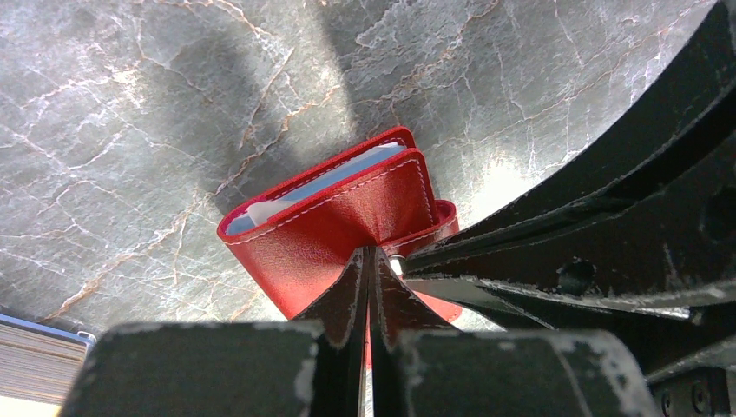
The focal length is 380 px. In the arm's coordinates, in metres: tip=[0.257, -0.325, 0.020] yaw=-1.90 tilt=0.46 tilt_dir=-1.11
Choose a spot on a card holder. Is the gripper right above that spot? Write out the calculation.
Card holder: at (374, 208)
Where the gripper would land: (357, 234)
Offset right in the picture ≈ 0.002 m
Offset up in the picture ≈ 0.023 m
Picture right, in the arm's axes = (cos(yaw), sin(yaw)) = (cos(-1.90), sin(-1.90)) = (-0.323, -0.946)
Picture up, in the arm's axes = (-sin(yaw), cos(yaw)) = (0.946, -0.323)
Move = offset right · picture right + offset up · picture up = 0.002 · (-0.323, -0.946) + 0.023 · (0.946, -0.323) = (0.021, -0.009) m
Goal = tip + move = (0.257, -0.325) + (0.021, -0.009) = (0.278, -0.334) m
Length of the move = √(0.021² + (-0.009)²) = 0.023 m
Lined up (within 0.02 m)? 0.023 ≥ 0.02, so no
